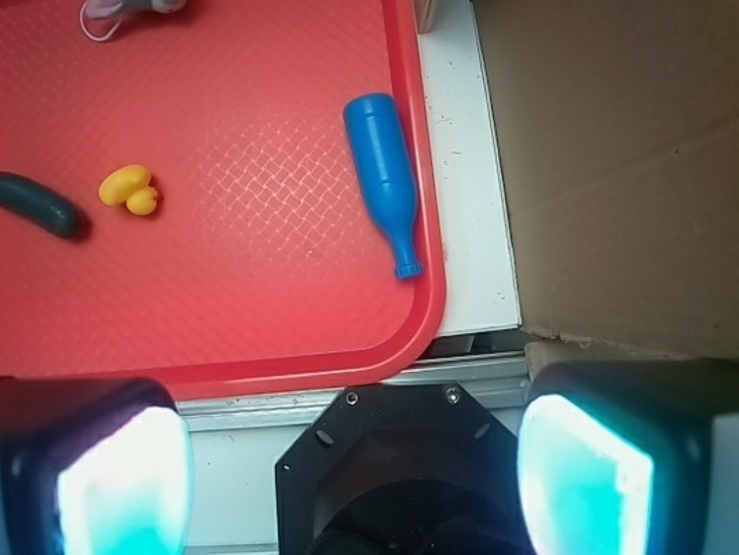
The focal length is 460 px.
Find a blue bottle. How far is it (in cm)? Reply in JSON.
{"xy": [383, 174], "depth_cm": 27.3}
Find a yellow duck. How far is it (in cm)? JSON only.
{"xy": [130, 190], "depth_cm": 28.8}
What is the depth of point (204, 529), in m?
0.297
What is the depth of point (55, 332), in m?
0.299
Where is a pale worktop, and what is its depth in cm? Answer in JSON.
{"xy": [472, 251], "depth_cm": 29.9}
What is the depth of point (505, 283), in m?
0.296
